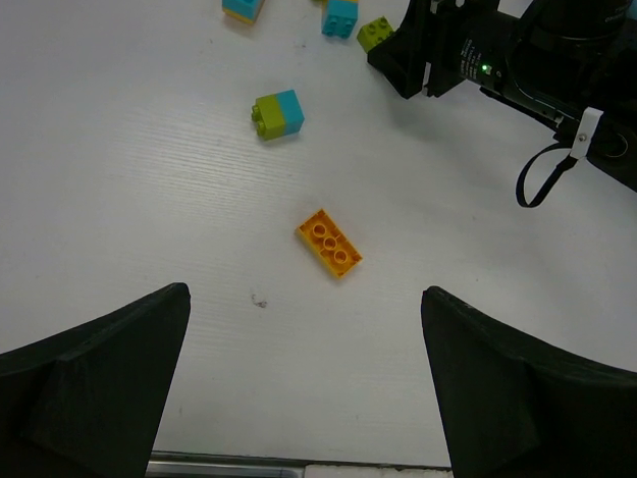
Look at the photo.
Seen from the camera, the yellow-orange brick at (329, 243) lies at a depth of 0.386 m.
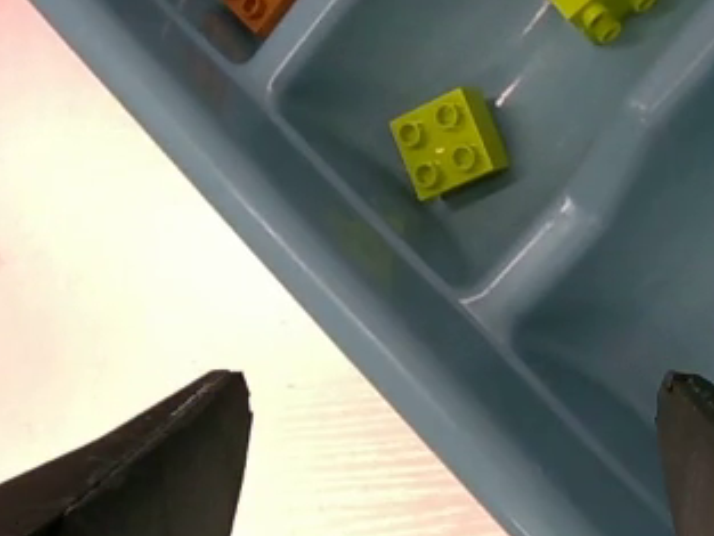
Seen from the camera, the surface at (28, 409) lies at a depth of 0.436 m.
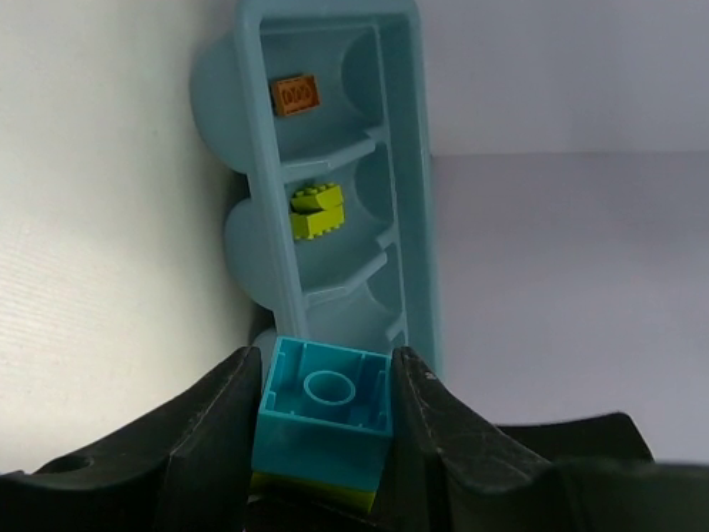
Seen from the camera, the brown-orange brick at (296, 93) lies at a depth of 0.546 m.
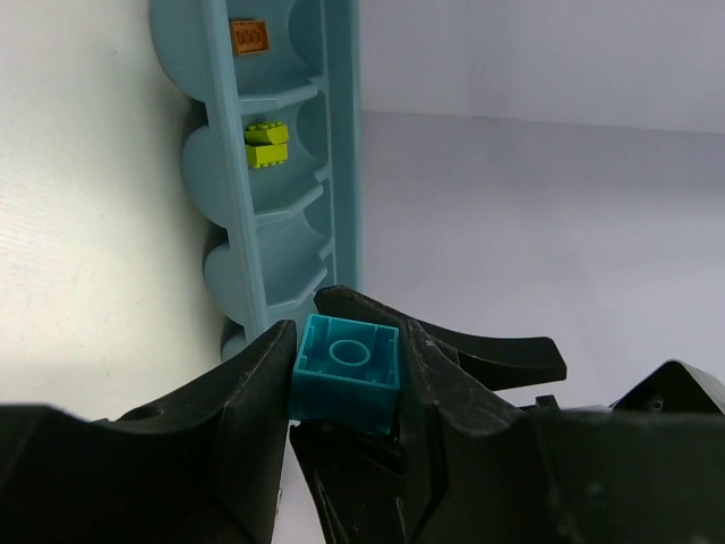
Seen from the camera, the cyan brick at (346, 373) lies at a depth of 0.127 m.
